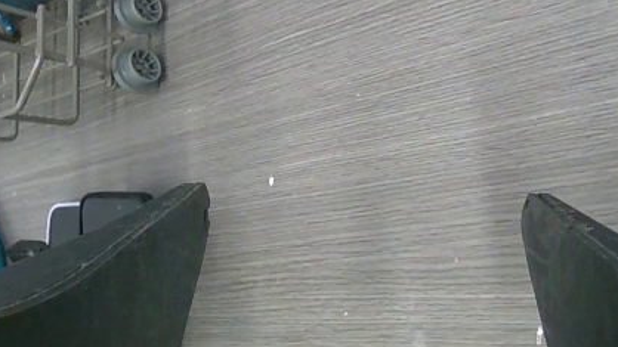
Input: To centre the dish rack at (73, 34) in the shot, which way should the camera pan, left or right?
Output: Left.
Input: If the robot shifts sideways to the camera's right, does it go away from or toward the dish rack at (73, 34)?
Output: Away from.
